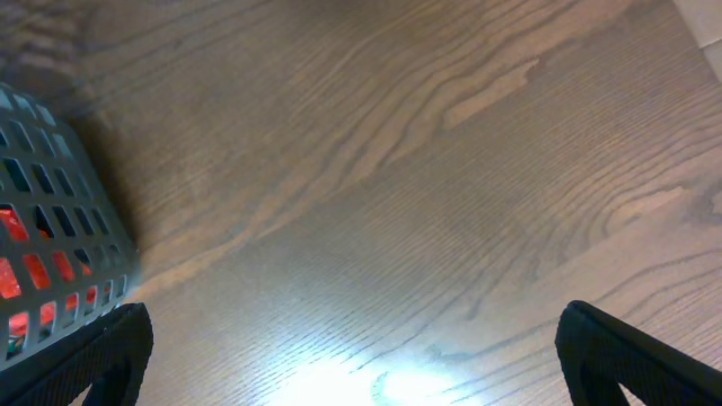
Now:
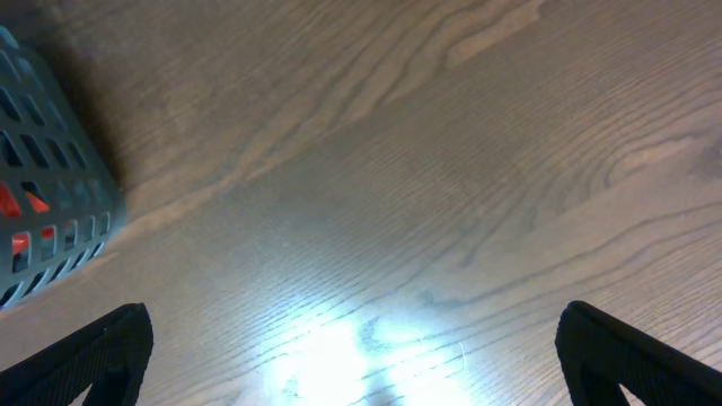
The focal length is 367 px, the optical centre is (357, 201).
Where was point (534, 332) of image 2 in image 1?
[544, 385]
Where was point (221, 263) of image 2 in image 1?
[232, 320]
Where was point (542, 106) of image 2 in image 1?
[536, 162]
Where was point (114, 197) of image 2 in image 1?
[131, 258]
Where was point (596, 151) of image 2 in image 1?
[591, 202]
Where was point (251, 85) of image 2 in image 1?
[261, 149]
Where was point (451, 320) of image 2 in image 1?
[460, 374]
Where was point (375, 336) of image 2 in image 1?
[384, 392]
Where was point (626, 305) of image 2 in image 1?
hidden
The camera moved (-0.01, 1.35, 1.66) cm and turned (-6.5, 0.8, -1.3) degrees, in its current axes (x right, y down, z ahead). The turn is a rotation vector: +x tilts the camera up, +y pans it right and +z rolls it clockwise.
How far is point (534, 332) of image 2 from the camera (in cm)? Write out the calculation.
Match in image 1: (544, 385)
Lens distortion: small
Corrected for the turn = (544, 385) rotated by (6.5, -0.8, 1.3) degrees = (525, 338)
Disparity in x = 525 − 534 = -9 px, too small to triangulate
Depth ≈ 37.9 cm
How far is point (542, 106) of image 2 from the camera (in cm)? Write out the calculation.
Match in image 1: (536, 162)
Lens distortion: small
Corrected for the turn = (536, 162) rotated by (6.5, -0.8, 1.3) degrees = (534, 124)
Disparity in y = 124 − 106 = 18 px
Pixels from centre = 124 − 201 = -77 px
Depth = (focal length × move down − pixels from centre × move ahead) ÷ disparity = (367 × 1.35 − (-77) × 1.66) ÷ 18 = (495.45 − (-127.82)) ÷ 18 = 623.27 ÷ 18 = 34.6 cm
